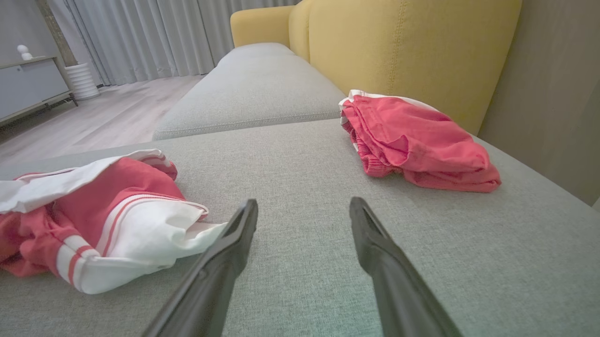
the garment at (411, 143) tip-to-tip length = 0.176 meters
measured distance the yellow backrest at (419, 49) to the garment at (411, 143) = 0.404 meters
